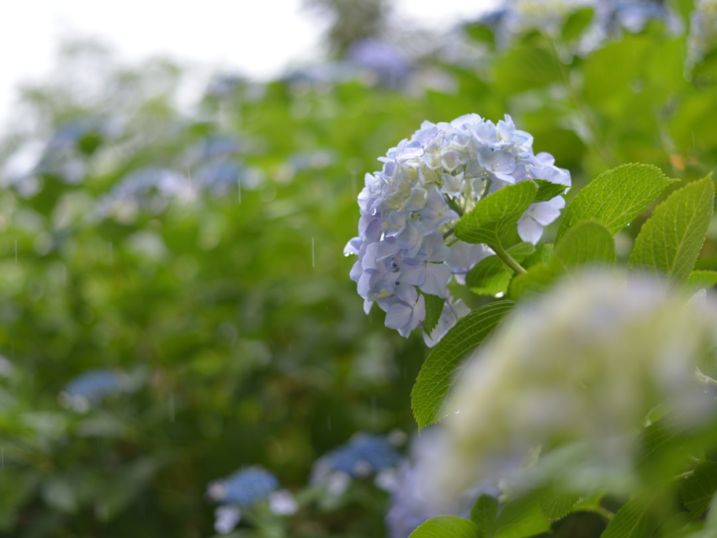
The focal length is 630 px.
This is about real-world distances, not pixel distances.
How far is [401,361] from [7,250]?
138 centimetres

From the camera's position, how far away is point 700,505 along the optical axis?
21.7 inches

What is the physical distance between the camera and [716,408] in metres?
0.42

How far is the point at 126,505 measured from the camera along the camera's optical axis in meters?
1.56

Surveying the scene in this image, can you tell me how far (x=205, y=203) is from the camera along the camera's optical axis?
2.03 m

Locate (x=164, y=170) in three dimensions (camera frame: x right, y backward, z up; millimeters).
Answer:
(-652, -2122, 330)

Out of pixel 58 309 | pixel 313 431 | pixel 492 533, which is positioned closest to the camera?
pixel 492 533

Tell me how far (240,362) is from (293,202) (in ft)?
1.73

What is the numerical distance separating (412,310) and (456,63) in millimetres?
1910

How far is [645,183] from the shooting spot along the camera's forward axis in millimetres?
531

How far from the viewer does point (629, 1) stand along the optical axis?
5.13 feet

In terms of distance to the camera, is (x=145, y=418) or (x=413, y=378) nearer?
(x=413, y=378)

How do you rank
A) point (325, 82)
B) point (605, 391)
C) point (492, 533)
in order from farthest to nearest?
1. point (325, 82)
2. point (492, 533)
3. point (605, 391)

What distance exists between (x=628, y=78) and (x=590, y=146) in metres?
0.14

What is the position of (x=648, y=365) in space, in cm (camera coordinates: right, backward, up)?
(13, -29, -5)

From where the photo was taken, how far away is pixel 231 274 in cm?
194

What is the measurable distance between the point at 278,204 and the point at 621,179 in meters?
1.25

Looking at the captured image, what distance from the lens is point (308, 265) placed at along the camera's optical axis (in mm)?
2059

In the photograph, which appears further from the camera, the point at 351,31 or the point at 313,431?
the point at 351,31

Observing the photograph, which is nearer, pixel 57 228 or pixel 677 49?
pixel 677 49

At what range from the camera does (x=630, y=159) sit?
1.17 meters

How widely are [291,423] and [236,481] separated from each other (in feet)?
1.98

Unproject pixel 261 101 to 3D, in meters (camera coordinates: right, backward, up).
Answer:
(-0.39, -2.52, 0.67)
